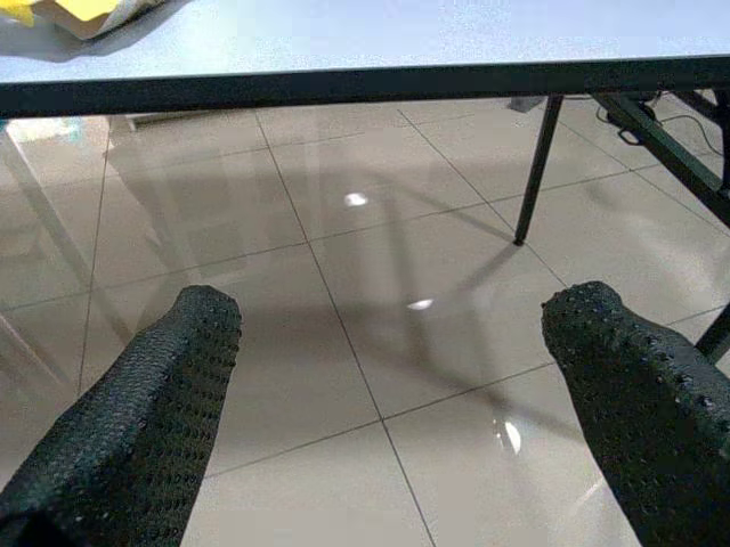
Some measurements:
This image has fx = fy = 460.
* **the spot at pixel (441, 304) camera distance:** 1041 mm
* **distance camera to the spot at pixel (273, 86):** 278 mm
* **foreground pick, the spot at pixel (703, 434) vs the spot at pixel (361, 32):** the spot at pixel (703, 434)
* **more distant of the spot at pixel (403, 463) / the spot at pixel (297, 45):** the spot at pixel (403, 463)
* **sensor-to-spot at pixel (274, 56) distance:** 291 mm
